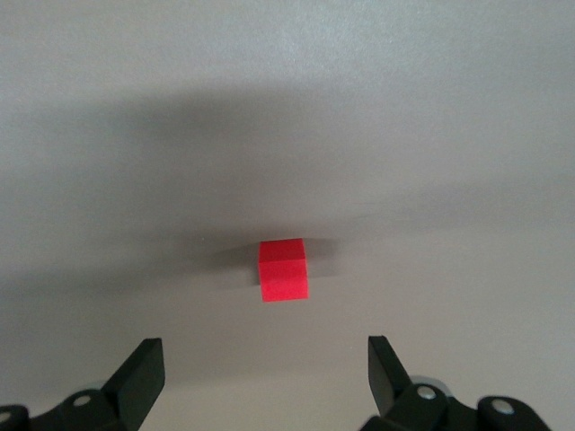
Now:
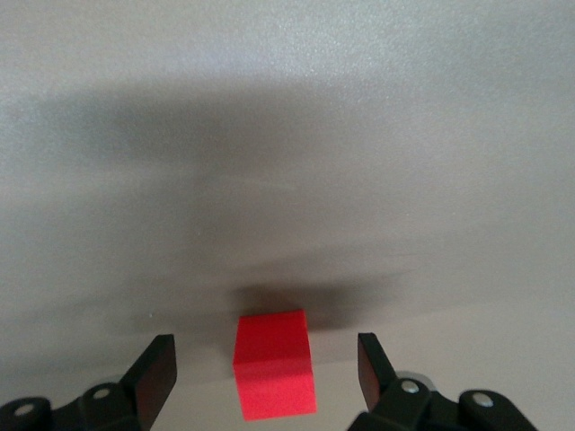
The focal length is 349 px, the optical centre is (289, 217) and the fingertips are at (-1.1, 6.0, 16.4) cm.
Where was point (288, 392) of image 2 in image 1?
[291, 283]
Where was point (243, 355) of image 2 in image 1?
[264, 258]
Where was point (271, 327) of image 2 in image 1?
[281, 246]
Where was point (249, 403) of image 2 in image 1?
[266, 289]
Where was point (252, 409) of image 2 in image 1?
[268, 293]
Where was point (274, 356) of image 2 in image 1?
[284, 259]
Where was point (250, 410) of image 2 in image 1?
[267, 294]
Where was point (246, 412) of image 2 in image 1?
[264, 295]
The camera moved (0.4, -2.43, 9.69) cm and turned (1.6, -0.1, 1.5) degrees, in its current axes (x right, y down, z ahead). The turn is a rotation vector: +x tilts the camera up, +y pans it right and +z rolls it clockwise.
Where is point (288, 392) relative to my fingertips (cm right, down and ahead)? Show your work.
Same point in image 1: (291, 283)
Lens distortion: small
Without the rotation = (291, 283) rotated by (-1.6, 0.1, -1.5) degrees = (293, 293)
Shift in y = 293 − 392 = -99 px
Pixels from centre = 293 − 217 = 76 px
Depth = (focal length × move down − pixels from centre × move ahead) / shift = (349 × (-2.43) − 76 × 9.69) / (-99) = (-848.07 − 736.44) / (-99) = -1584.51 / (-99) = 16.0 cm
Right of the camera = (x − centre x) × depth / focal length = (288 − 289) × 16.0 / 349 = 0.0 cm
Down from the camera = (y − centre y) × depth / focal length = (392 − 217) × 16.0 / 349 = 8.0 cm
From the fingertips = (right, down, depth) − fingertips = (0.0, 8.0, 16.0) − (-1.1, 6.0, 16.4) = (1.1, 2.0, -0.4) cm
Between the fingers? no
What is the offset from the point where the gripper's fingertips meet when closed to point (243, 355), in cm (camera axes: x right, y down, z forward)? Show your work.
Same point in image 1: (264, 258)
Lens distortion: small
Without the rotation = (264, 258) rotated by (-1.6, 0.1, -1.5) degrees = (266, 269)
Shift in y = 269 − 355 = -86 px
Pixels from centre = 269 − 217 = 52 px
Depth = (focal length × move down − pixels from centre × move ahead) / shift = (349 × (-2.43) − 52 × 9.69) / (-86) = (-848.07 − 503.88) / (-86) = -1351.95 / (-86) = 15.7 cm
Right of the camera = (x − centre x) × depth / focal length = (243 − 289) × 15.7 / 349 = -2.1 cm
Down from the camera = (y − centre y) × depth / focal length = (355 − 217) × 15.7 / 349 = 6.2 cm
From the fingertips = (right, down, depth) − fingertips = (-2.1, 6.2, 15.7) − (-1.1, 6.0, 16.4) = (-1.0, 0.2, -0.7) cm
Between the fingers? yes
